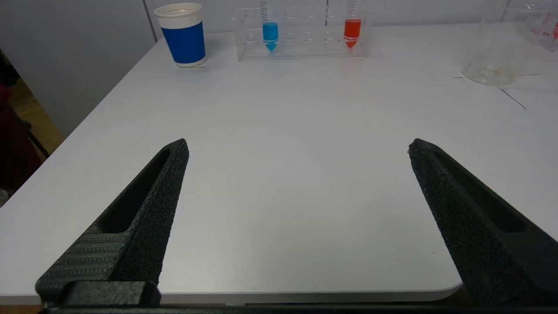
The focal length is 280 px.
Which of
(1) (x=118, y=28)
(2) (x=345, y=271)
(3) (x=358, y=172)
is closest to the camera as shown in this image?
(2) (x=345, y=271)

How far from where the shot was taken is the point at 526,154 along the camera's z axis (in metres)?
0.31

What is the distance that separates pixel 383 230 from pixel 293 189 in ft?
0.30

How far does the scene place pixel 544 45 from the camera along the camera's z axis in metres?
0.53

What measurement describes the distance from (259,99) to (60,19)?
24.13 inches

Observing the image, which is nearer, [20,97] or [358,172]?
[358,172]

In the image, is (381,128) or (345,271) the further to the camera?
(381,128)

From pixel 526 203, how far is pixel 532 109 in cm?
19.3

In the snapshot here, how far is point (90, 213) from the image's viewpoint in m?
0.27

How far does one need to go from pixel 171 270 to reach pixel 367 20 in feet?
1.69

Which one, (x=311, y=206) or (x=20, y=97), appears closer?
(x=311, y=206)

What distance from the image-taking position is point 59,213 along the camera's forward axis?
0.899ft

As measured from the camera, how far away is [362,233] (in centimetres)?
24.2

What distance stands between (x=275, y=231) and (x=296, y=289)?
0.176 feet

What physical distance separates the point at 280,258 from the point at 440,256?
0.420 ft

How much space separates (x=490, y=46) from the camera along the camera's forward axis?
0.42m

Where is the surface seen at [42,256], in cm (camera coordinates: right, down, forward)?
(-20.1, 8.7, 23.9)

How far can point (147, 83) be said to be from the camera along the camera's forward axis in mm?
481

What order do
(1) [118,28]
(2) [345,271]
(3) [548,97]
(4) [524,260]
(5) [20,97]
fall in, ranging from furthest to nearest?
(5) [20,97], (1) [118,28], (3) [548,97], (2) [345,271], (4) [524,260]

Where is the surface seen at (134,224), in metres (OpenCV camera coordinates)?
(-0.039, 0.019, 0.077)

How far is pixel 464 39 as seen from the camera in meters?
0.58

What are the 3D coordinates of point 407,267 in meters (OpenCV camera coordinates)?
(0.103, 0.088, 0.218)

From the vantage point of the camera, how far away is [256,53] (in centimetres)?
54.1
